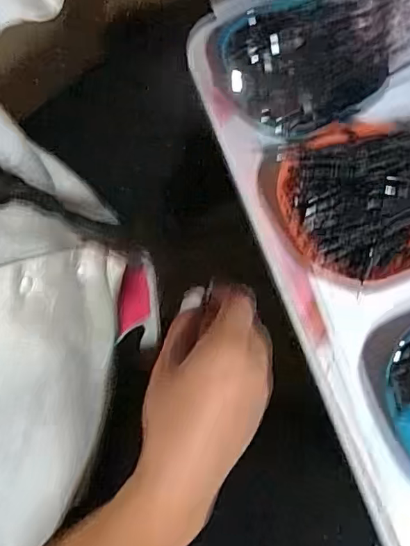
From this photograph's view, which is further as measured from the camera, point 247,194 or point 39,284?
point 247,194

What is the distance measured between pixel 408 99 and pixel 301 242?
17.3cm

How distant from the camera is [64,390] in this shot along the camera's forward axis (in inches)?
12.57

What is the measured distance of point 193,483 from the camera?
30.9 cm

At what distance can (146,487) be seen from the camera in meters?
0.308

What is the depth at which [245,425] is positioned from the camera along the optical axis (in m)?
0.319

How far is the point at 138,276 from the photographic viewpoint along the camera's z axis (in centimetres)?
66.8

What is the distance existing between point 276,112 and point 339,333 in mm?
199

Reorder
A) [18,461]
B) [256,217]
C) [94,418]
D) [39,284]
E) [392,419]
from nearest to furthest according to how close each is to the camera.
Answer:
[18,461] < [39,284] < [94,418] < [392,419] < [256,217]

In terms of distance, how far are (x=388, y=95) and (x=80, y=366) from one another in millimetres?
347

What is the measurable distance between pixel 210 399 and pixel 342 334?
15.1cm

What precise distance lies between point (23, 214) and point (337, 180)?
0.247 meters

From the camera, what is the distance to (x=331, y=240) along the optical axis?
0.411 m

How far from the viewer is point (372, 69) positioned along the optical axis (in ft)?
1.399

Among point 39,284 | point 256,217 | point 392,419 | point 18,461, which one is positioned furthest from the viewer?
point 256,217

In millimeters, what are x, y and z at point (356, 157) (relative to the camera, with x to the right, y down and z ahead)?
(127, -98, 410)

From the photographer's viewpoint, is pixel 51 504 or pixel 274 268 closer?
pixel 51 504

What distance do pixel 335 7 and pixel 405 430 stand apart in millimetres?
370

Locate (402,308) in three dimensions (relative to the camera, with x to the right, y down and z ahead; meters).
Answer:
(0.166, 0.029, 0.425)

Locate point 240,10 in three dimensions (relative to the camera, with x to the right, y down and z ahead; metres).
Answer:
(0.036, -0.264, 0.474)

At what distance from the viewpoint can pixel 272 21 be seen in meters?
0.444

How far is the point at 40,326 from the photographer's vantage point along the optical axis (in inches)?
11.77

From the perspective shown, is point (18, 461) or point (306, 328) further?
point (306, 328)
